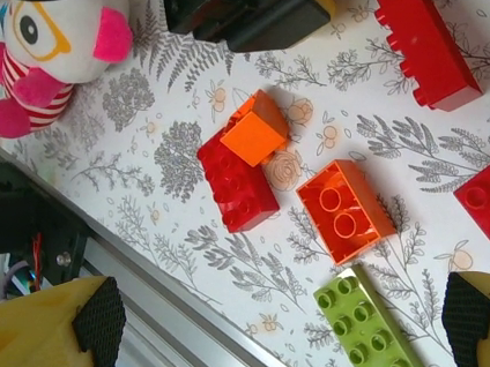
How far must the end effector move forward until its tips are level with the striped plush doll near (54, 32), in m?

0.273 m.

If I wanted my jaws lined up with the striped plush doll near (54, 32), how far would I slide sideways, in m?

0.171 m left.

